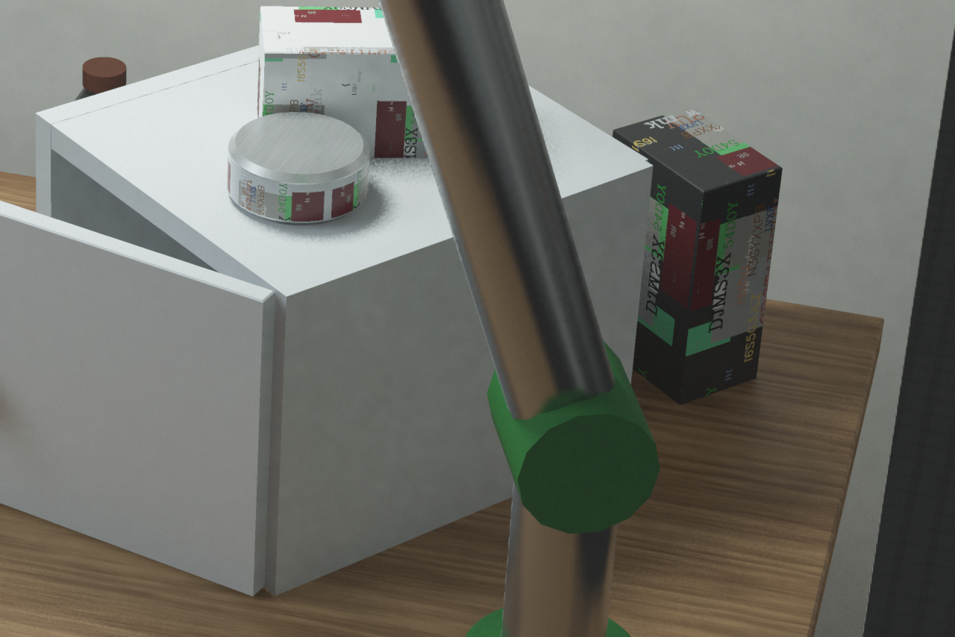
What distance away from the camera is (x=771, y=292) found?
8.737 feet

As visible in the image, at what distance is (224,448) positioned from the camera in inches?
79.25

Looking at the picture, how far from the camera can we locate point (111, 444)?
2.055m

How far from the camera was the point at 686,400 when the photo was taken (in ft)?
7.456

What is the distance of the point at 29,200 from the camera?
8.041ft

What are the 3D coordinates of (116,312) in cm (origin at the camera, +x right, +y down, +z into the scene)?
(-21.2, -0.4, 200.4)

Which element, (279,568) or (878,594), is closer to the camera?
(279,568)

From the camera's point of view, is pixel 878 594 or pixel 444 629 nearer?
pixel 444 629

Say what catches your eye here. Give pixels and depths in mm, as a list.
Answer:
- box (702, 254): 2214 mm

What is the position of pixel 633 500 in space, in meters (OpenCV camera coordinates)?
(0.086, 0.101, 1.876)

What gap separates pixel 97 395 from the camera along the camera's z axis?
204.2cm

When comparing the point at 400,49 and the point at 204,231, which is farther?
the point at 204,231

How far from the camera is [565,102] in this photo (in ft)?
8.590

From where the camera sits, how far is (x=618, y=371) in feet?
6.234

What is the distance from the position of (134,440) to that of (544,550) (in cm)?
28.6

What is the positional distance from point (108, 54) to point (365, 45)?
660 mm

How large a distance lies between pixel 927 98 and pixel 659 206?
0.397 meters

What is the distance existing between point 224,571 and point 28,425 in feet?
0.496
